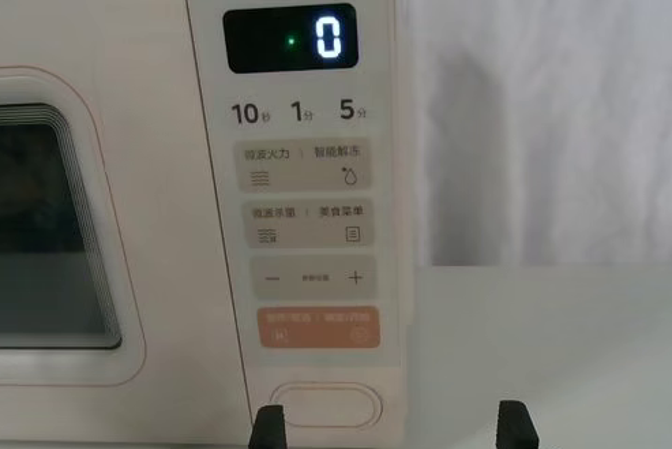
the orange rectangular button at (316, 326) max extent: 0.058 m.
